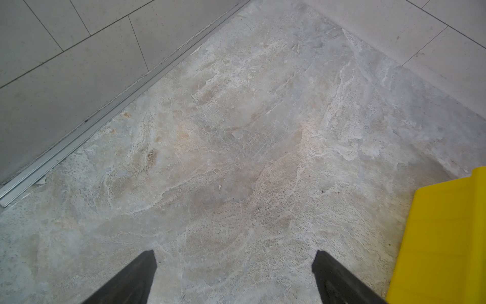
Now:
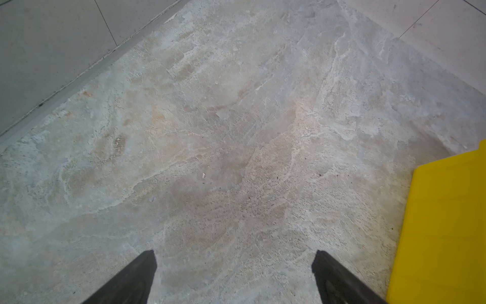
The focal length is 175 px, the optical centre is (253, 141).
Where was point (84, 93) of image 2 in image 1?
[125, 114]
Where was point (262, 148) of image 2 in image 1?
[270, 165]
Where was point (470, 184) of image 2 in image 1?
[461, 208]
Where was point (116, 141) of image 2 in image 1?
[149, 155]
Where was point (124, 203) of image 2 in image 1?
[154, 207]
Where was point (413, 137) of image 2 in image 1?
[413, 160]
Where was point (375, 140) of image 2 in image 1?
[376, 161]
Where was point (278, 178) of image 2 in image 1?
[284, 192]
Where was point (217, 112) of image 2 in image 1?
[233, 132]
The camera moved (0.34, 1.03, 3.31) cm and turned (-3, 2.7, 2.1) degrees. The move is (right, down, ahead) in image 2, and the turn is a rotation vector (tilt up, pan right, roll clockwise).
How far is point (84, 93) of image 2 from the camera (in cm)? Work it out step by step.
Same point in image 1: (125, 114)
Lens distortion: small, but non-square pixels can throw off triangulation
Depth: about 18.7 cm
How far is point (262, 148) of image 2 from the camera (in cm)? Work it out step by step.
Same point in image 1: (270, 165)
Lens distortion: small
Corrected for the turn = (270, 165) rotated by (3, -2.7, -2.1) degrees = (262, 155)
Parallax in y = 155 - 148 = 7 px, too small to triangulate
Depth: about 22.4 cm
